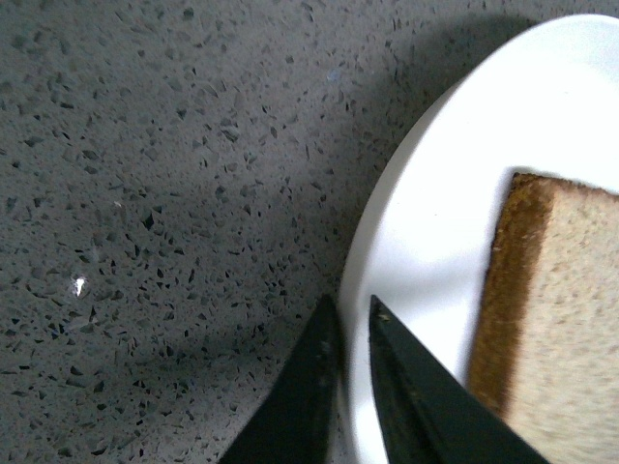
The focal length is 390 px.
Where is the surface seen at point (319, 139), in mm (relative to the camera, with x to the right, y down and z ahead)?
(3, -28, 110)

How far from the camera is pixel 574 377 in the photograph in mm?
133

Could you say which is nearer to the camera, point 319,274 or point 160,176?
point 160,176

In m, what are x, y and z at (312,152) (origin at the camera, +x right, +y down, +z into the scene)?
(0.001, -0.024, 0.109)

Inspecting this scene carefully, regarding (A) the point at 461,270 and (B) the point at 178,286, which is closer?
(B) the point at 178,286

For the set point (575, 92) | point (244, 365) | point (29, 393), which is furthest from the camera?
point (575, 92)

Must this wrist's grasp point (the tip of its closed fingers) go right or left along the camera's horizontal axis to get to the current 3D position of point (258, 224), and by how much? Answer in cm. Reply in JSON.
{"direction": "left", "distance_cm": 2.4}

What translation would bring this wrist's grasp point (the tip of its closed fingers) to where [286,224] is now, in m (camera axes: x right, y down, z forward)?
(-0.017, -0.022, 0.007)

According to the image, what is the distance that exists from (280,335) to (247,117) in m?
0.061

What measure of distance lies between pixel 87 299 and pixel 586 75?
17.3cm

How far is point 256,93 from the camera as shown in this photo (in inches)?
3.98

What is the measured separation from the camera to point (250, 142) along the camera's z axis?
0.102 meters

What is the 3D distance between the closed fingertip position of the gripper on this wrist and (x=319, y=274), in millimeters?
17

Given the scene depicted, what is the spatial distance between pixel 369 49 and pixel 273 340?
8.9 cm

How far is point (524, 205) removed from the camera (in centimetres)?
12.3

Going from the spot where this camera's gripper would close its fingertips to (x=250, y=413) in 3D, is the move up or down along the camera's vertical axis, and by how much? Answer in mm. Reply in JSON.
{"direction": "down", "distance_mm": 32}

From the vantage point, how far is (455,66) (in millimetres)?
126

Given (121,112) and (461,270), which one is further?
(461,270)

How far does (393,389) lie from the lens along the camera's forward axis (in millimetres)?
78

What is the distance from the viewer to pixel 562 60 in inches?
4.99

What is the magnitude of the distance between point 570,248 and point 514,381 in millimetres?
47

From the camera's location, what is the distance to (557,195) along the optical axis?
0.398 ft

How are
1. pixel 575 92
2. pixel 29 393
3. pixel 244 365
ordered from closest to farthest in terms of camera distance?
pixel 29 393 → pixel 244 365 → pixel 575 92

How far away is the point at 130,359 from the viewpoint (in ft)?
0.312

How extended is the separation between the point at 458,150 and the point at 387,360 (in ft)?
0.230

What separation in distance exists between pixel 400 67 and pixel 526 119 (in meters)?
0.047

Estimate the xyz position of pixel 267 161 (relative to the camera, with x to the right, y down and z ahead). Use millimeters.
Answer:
(-11, -20, 104)
